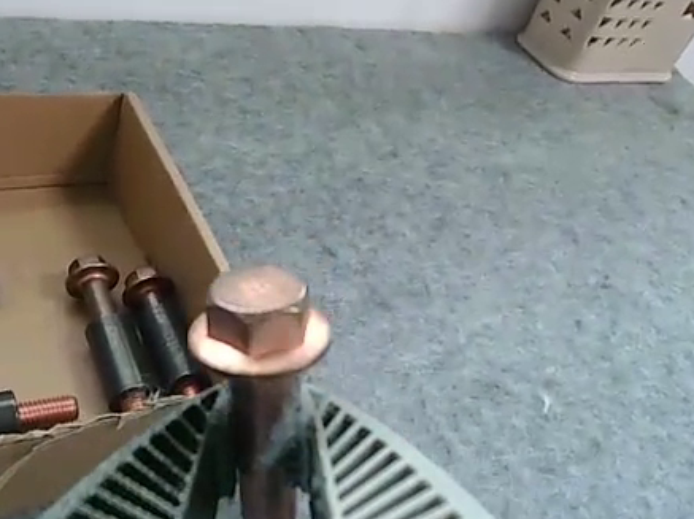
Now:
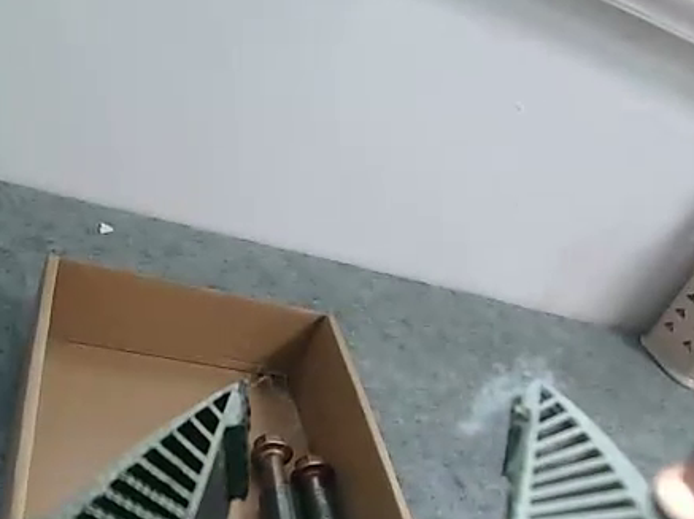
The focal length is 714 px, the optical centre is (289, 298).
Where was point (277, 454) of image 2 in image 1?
[98, 279]
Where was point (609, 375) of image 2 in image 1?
[485, 88]
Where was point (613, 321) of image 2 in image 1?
[485, 25]
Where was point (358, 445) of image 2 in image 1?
[188, 245]
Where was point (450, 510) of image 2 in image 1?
[321, 285]
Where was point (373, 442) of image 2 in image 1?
[202, 238]
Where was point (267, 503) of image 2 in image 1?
[96, 339]
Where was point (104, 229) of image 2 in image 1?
out of view
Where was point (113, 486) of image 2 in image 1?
on the gripper
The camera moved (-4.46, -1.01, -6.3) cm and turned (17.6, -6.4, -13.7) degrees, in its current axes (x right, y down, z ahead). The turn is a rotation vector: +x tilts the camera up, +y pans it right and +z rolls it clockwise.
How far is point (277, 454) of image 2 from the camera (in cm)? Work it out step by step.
In image 1: (98, 279)
Lens distortion: small
With the camera's turn undone = (98, 279) rotated by (-17.6, 6.4, 13.7) degrees = (160, 463)
Shift in x = 160 - 277 = -117 px
Pixels from centre = 160 - 289 = -129 px
Depth = (focal length * move right - pixels from centre * move ahead) / shift = (714 * (-4.46) - (-129) * (-6.3)) / (-117) = (-3184.44 - 812.7) / (-117) = -3997.14 / (-117) = 34.2 cm
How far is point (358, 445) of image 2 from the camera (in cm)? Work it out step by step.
In image 1: (188, 245)
Lens distortion: small
With the camera's turn undone = (188, 245) rotated by (-17.6, 6.4, 13.7) degrees = (256, 452)
Shift in x = 256 - 358 = -102 px
Pixels from centre = 256 - 289 = -33 px
Depth = (focal length * move right - pixels from centre * move ahead) / shift = (714 * (-4.46) - (-33) * (-6.3)) / (-102) = (-3184.44 - 207.9) / (-102) = -3392.34 / (-102) = 33.3 cm
